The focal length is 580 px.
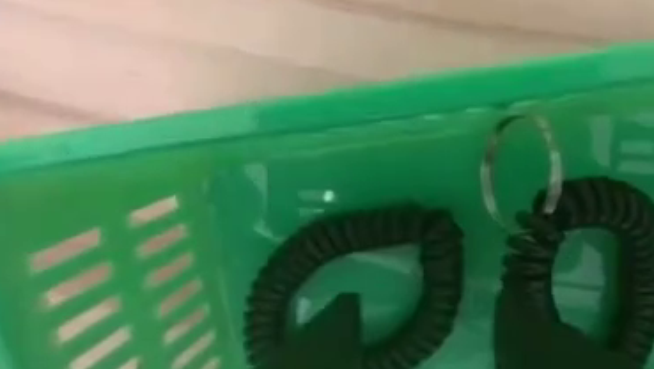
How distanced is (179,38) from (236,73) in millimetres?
16

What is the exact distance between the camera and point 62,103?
0.153 meters

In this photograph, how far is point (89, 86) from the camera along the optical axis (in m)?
0.150

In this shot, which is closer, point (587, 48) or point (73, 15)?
point (587, 48)

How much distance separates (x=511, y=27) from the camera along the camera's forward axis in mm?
126

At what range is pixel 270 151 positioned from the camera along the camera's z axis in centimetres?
13.7

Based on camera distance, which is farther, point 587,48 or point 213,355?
point 213,355

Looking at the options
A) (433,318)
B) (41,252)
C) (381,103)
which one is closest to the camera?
(381,103)

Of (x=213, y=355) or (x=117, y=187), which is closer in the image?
(x=117, y=187)

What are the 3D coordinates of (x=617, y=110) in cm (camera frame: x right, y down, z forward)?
(6.1, -1.6, 11.7)

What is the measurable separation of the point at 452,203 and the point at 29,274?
0.284 feet

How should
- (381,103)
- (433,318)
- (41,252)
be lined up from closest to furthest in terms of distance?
(381,103), (41,252), (433,318)

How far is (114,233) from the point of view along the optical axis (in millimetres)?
123

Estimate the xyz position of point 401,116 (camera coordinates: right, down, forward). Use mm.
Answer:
(10, -9, 76)

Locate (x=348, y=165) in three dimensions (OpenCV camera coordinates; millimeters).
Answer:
(5, -4, 135)

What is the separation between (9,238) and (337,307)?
0.057 metres

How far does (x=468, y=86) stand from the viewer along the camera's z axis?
0.240ft

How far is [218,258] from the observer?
0.148 meters

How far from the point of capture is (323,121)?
7.9cm

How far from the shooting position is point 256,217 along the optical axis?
14.3 centimetres

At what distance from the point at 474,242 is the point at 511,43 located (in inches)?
1.80

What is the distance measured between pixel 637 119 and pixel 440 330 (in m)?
0.063
